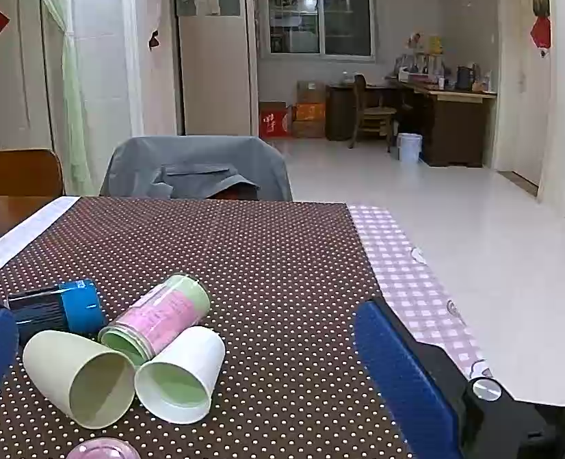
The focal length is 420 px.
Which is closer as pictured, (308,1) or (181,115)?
(181,115)

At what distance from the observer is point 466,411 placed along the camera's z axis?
2.96 inches

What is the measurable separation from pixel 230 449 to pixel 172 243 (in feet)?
1.451

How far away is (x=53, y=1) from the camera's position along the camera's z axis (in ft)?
5.964

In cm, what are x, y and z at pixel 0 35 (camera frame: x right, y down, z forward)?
(-165.7, -116.7, 192.3)

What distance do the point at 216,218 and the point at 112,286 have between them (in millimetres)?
299

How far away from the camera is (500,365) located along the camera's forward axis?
4.868 feet

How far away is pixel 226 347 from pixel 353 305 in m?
0.183

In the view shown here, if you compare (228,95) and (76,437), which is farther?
(228,95)

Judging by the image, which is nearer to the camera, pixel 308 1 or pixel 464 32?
pixel 464 32

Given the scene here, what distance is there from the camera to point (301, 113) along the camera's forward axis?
4.953 metres

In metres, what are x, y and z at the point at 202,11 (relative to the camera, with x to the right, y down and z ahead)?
(-0.688, -2.074, 3.587)

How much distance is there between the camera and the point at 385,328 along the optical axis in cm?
10.3

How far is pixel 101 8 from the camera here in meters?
2.115

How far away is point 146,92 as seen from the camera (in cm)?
253.3

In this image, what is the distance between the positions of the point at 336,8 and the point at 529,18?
247.0 cm

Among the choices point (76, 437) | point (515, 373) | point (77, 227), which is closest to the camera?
point (76, 437)

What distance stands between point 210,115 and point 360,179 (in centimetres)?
160.1

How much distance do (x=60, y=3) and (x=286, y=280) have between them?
224.4 centimetres

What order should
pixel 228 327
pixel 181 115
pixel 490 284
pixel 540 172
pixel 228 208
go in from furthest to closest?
pixel 181 115 > pixel 540 172 > pixel 490 284 > pixel 228 208 > pixel 228 327

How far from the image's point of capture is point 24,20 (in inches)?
76.88

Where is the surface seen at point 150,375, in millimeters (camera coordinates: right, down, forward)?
(-119, 142, 370)

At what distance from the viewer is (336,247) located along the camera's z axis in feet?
2.352
